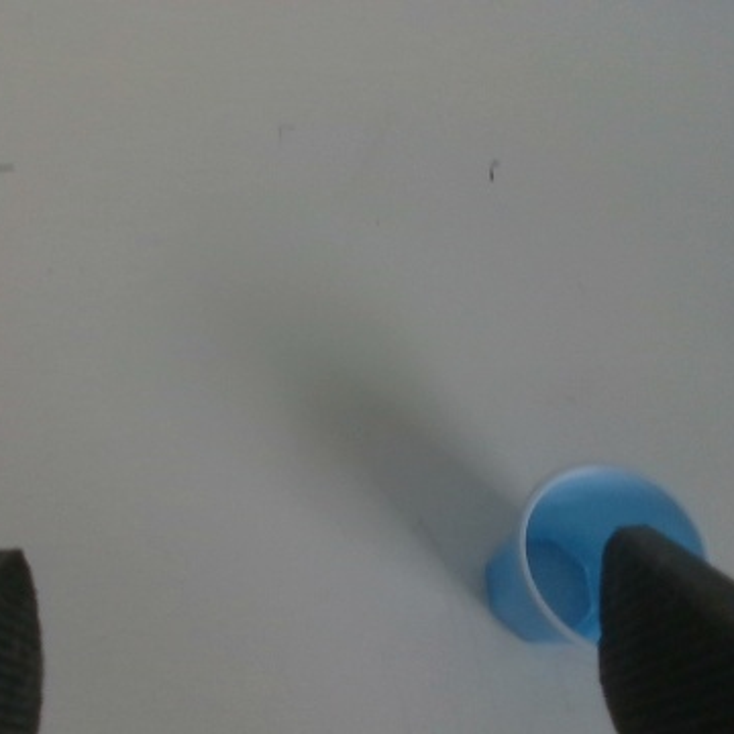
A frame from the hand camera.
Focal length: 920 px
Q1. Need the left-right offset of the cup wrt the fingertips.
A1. Centering the tool tip on the cup calls for a sideways translation of 4.6 in right.

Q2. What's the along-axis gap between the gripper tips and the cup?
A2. Along where the gripper points, the separation between its tips and the cup is 9.3 in.

